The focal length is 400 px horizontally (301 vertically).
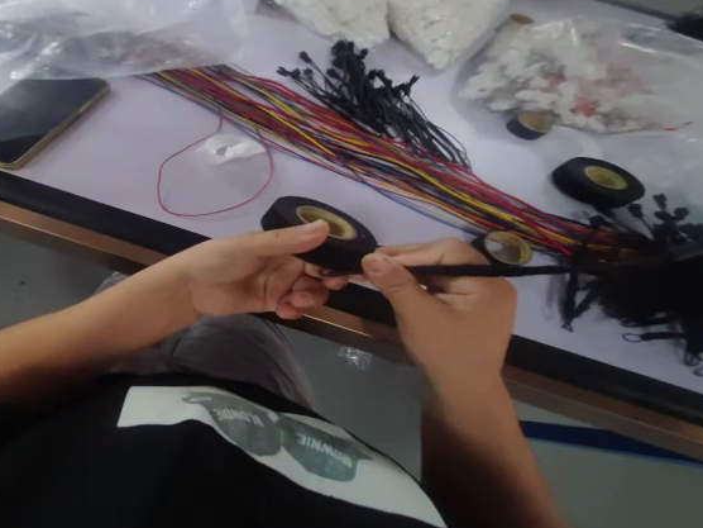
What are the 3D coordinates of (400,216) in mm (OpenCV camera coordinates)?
(41, -59, 393)

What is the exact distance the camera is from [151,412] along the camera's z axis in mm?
181

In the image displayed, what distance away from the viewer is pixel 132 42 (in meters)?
0.335

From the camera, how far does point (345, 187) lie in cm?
38.6

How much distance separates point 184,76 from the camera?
377mm

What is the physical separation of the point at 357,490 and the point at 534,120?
0.524 metres

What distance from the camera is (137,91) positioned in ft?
1.146

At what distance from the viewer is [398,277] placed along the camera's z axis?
0.230 m

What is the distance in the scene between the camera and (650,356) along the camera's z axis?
1.411 ft

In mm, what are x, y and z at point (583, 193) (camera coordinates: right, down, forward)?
(233, -104, 515)

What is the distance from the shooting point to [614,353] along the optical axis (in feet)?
1.356

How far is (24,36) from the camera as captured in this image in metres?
0.286

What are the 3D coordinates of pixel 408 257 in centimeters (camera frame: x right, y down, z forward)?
(2.7, -0.6, 23.3)
